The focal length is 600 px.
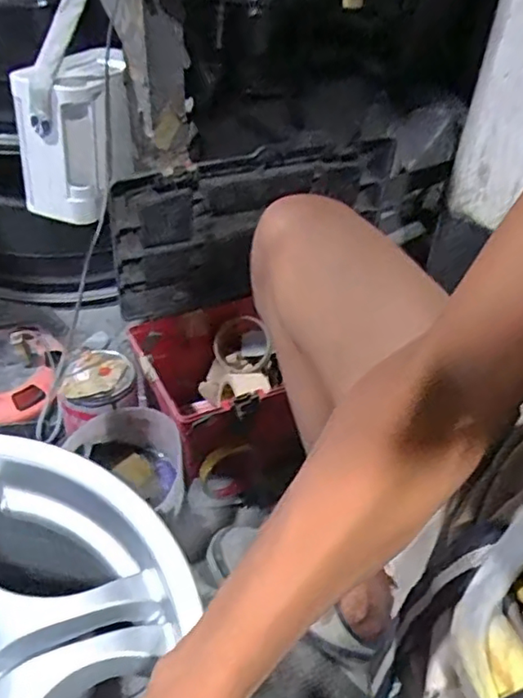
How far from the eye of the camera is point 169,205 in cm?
75.7

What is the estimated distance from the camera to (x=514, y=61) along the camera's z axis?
66.8 cm

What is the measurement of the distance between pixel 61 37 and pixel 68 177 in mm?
145

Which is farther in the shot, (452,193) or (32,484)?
(452,193)

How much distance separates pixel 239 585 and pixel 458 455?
14.4 cm

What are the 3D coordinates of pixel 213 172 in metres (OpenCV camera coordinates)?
(-0.061, -0.218, 0.761)

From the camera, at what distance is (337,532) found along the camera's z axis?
1.043 feet

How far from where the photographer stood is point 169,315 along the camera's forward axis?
0.86 metres

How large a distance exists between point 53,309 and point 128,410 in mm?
411

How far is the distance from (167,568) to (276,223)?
30.9 cm

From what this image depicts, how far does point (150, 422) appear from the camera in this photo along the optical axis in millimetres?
765

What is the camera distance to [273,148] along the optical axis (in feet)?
4.75

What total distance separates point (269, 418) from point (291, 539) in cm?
43.5

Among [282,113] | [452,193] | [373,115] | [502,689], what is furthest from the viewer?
[282,113]

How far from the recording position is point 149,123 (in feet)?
2.36

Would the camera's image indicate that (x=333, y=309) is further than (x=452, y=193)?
No

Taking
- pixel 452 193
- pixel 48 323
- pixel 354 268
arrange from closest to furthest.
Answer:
pixel 354 268
pixel 452 193
pixel 48 323

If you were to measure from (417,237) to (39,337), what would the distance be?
2.217 ft

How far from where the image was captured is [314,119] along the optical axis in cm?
160.0

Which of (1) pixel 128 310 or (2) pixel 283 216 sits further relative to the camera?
(1) pixel 128 310

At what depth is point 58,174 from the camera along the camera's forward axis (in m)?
0.71

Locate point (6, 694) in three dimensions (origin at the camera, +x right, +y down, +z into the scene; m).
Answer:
(-0.176, 0.239, 0.390)

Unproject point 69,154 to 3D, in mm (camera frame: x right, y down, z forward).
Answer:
(-223, -225, 699)
